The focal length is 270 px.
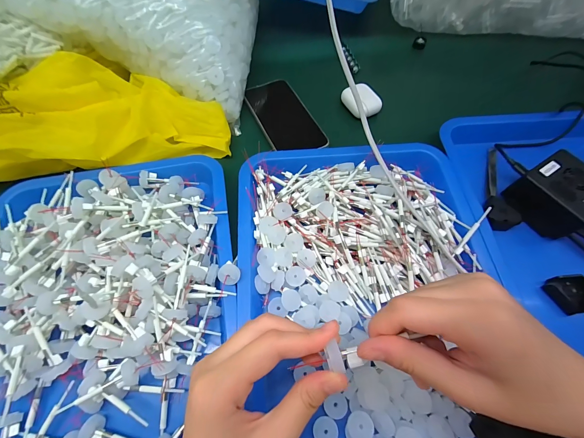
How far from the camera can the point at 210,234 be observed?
0.30 metres

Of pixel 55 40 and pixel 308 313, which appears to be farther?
pixel 55 40

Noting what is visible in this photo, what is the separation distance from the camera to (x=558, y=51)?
0.45m

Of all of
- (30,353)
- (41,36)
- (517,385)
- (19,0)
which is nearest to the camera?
(517,385)

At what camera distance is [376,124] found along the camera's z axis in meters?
0.41

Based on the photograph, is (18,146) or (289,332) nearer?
(289,332)

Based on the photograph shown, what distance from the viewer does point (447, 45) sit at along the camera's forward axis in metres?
0.49

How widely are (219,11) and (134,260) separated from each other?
13.00 inches

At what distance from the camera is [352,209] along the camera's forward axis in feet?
1.05

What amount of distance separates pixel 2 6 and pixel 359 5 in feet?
1.70

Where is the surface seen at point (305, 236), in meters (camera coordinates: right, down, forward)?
(0.015, 0.020, 0.309)

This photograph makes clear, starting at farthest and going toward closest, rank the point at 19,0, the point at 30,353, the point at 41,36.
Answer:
the point at 41,36, the point at 19,0, the point at 30,353

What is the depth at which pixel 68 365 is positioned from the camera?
0.25m

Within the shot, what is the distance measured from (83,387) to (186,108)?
31.6 cm

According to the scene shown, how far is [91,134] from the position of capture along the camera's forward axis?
321 millimetres

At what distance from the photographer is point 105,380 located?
24.7 centimetres

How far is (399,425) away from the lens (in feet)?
0.75

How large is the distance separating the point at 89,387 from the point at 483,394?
29.2 centimetres

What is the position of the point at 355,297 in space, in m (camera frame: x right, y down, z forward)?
(0.067, 0.082, 0.289)

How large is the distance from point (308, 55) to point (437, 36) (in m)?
0.25

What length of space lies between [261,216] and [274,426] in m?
0.20

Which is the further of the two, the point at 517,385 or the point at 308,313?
the point at 308,313

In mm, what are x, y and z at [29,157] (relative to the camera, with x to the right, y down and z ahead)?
(-298, -70, 311)
